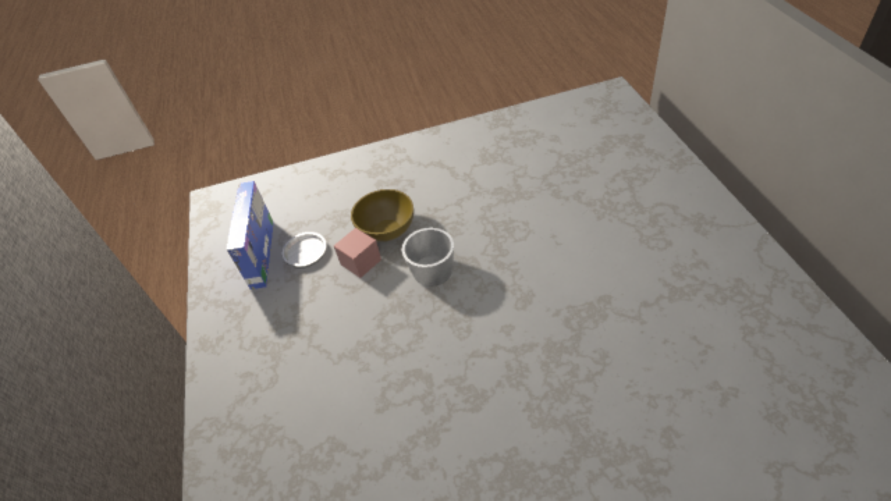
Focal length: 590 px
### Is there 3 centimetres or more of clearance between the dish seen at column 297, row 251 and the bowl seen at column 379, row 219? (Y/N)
Y

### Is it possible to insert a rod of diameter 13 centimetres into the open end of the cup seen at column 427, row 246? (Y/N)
N

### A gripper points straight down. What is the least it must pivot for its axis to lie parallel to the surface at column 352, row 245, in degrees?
90 deg

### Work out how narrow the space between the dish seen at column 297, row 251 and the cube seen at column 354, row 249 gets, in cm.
3 centimetres

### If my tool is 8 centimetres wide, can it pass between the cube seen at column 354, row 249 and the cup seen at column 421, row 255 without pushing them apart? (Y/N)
N

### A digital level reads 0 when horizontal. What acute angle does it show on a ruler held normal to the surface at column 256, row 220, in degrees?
0 deg

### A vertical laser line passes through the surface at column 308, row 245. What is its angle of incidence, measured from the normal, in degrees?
2 deg

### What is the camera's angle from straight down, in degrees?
42 deg

